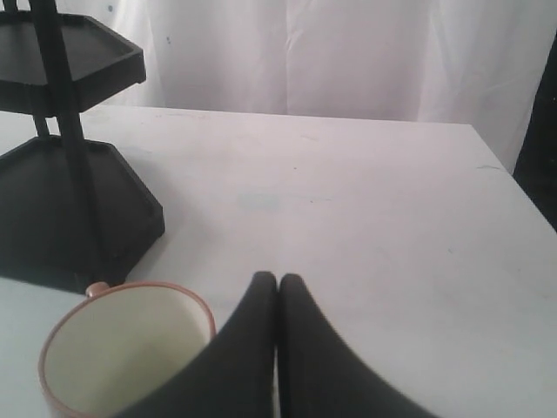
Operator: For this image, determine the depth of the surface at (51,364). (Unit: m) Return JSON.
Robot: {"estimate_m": 0.216}
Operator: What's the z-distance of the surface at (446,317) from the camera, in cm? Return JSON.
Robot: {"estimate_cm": 34.1}
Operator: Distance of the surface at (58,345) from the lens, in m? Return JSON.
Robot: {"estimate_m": 0.224}
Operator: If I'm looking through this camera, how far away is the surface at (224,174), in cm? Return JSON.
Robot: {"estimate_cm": 53.0}
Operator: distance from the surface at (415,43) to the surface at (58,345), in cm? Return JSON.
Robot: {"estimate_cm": 72.2}
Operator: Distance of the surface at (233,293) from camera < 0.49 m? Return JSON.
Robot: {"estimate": true}
